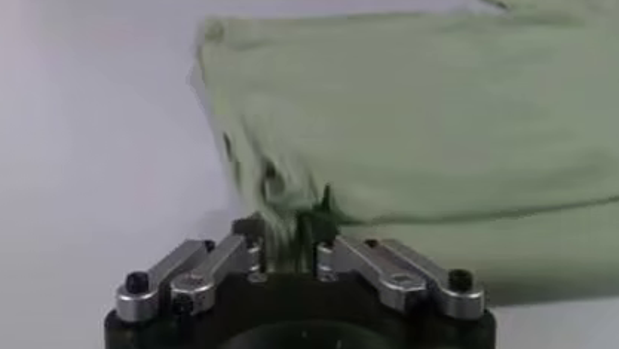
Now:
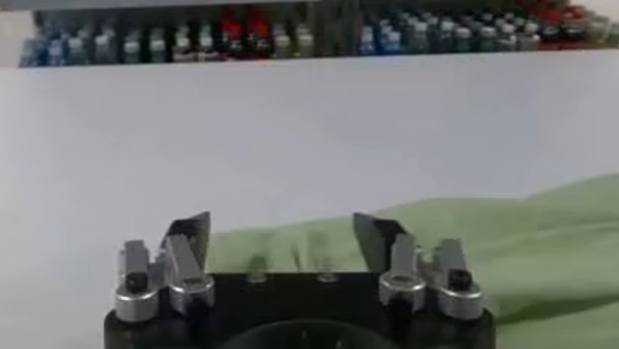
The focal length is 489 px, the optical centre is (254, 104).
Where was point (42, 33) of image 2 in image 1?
out of view
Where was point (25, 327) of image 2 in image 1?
[61, 164]
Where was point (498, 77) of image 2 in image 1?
out of view
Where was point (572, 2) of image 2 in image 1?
out of view
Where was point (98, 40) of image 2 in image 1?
out of view
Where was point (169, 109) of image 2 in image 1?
[169, 10]
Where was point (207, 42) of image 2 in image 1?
out of view
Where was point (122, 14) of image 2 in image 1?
out of view
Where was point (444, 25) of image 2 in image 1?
out of view
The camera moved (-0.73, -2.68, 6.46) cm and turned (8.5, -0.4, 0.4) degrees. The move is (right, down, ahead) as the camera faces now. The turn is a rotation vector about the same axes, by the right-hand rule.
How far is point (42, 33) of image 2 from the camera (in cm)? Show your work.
In image 1: out of view, so can't triangulate
Estimated depth ≈ 149.2 cm
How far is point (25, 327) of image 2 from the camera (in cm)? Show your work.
In image 1: (61, 164)
Lens distortion: small
Corrected for the turn = (61, 164) rotated by (-8.5, 0.4, -0.4) degrees = (60, 241)
Shift in y = 241 − 327 = -86 px
Pixels from centre = 241 − 104 = 137 px
Depth = (focal length × move down − pixels from centre × move ahead) ÷ shift = (489 × (-2.68) − 137 × 6.46) ÷ (-86) = (-1310.52 − 885.02) ÷ (-86) = -2195.54 ÷ (-86) = 25.5 cm
